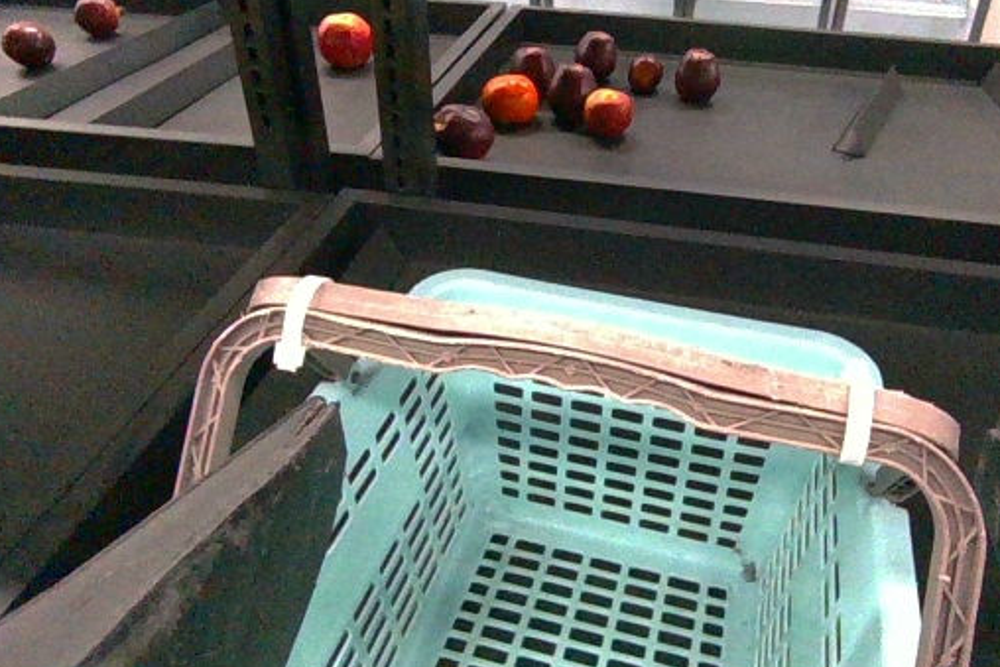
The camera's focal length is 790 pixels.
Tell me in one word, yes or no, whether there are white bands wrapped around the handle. Yes
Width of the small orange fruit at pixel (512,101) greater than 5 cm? yep
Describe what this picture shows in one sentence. An empty teal plastic basket with a brownish-pink handle sits in front of dark display shelves holding a scattering of round, dark purple and reddish-orange fruit.
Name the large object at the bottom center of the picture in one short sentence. It is an empty light teal plastic basket with a brownish-pink handle.
